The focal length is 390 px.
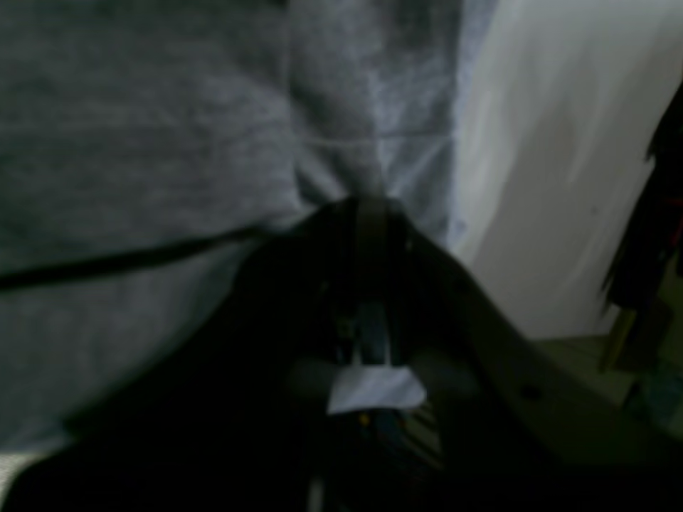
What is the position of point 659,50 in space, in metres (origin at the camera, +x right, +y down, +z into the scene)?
(0.266, -0.173, 0.297)

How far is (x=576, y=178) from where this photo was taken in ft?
0.916

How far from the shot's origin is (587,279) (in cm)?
41.8

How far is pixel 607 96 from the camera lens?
0.261m

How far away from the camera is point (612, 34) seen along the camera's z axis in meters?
0.230

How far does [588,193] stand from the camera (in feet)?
1.019

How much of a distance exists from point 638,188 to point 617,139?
6.42 inches

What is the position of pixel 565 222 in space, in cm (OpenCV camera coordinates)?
(18.2, -2.7, 29.8)

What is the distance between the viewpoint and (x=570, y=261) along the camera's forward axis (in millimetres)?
348

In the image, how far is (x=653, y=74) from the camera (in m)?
0.309

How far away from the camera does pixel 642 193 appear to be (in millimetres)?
442

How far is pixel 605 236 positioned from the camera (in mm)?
401

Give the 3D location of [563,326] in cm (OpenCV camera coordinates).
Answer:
(25.4, 8.0, 42.0)
